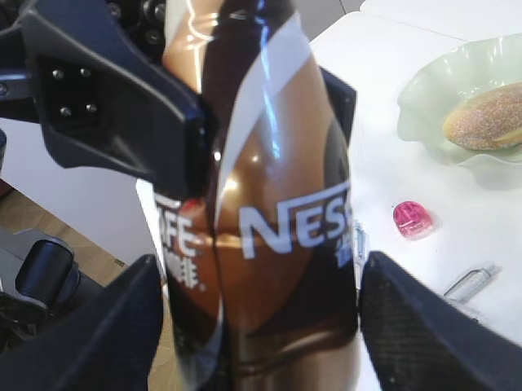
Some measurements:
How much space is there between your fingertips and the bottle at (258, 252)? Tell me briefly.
Around 0.029m to the bottle.

